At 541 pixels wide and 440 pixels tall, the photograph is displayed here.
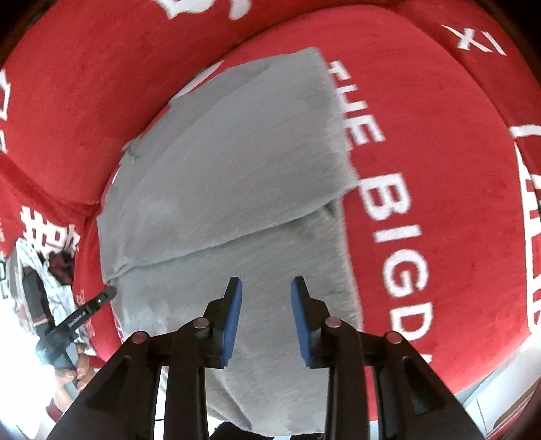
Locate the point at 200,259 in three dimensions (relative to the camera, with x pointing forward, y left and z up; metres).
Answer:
(0.170, 0.057, -0.026)

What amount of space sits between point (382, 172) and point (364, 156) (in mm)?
15

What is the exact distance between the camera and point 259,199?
0.146m

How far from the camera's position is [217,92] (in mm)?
180

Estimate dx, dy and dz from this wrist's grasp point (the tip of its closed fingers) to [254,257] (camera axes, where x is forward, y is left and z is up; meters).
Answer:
(0.016, 0.010, 0.017)

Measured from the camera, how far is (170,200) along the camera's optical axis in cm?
19.8

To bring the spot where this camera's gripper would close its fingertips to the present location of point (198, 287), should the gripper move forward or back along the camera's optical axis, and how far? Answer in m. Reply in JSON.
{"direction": "forward", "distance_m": 0.040}

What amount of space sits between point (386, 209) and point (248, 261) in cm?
9.9

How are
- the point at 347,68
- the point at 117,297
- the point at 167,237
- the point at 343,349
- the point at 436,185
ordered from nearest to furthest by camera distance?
the point at 343,349
the point at 436,185
the point at 347,68
the point at 167,237
the point at 117,297

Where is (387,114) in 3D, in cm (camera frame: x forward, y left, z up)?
(10.5, -8.0, 7.7)

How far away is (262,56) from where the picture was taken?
15.9 centimetres

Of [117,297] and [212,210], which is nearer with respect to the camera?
[212,210]

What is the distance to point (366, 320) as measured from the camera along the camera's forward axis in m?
0.109

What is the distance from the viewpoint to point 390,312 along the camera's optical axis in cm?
10.3

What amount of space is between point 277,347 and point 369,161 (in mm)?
140

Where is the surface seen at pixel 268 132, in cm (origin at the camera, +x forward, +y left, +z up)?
(14.6, -0.2, 7.4)

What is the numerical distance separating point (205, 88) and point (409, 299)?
0.900ft

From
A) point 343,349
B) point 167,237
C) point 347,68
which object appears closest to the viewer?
point 343,349

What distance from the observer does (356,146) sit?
11.5 cm

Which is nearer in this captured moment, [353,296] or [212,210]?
[353,296]

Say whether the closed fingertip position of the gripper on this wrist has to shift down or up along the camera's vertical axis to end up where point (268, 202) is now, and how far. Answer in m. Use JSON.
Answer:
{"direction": "up", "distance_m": 0.055}

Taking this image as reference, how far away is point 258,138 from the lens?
150 millimetres

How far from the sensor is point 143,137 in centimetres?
25.0

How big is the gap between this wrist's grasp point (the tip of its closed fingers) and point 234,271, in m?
0.035

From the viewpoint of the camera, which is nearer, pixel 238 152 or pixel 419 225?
pixel 419 225

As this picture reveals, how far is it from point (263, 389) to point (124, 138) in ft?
1.322

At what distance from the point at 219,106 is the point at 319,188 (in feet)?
0.440
